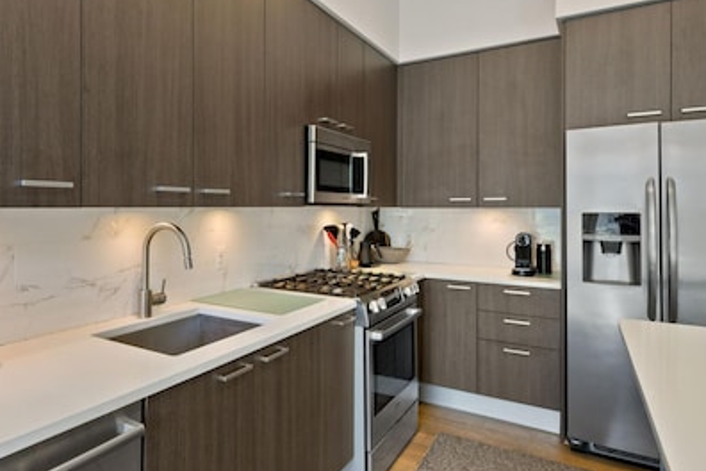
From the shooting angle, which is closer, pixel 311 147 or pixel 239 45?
pixel 239 45

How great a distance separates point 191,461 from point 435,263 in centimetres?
293

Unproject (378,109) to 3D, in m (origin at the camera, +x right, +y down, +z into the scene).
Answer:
(0.16, -0.92, 3.55)

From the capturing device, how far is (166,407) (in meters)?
1.31

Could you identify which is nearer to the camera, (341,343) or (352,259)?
(341,343)

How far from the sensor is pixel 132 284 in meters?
1.92

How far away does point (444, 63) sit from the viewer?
3.78 metres

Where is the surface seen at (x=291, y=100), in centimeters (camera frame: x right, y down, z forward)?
(-33, -69, 242)

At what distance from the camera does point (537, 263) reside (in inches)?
142

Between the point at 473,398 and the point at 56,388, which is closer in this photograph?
the point at 56,388

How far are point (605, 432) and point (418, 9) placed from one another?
123 inches

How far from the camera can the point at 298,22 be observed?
97.1 inches

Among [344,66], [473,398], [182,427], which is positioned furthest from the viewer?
[473,398]

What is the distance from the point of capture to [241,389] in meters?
1.63

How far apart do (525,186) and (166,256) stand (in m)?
2.52

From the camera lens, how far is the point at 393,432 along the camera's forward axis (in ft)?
9.22

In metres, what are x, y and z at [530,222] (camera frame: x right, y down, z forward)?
(1.26, -0.11, 3.83)

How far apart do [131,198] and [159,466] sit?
31.8 inches

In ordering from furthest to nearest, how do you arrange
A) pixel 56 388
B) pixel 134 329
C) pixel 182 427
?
1. pixel 134 329
2. pixel 182 427
3. pixel 56 388

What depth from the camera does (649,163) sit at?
286cm

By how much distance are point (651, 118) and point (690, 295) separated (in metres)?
0.97

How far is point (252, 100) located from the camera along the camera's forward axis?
2100 mm

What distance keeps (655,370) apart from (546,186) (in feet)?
6.88
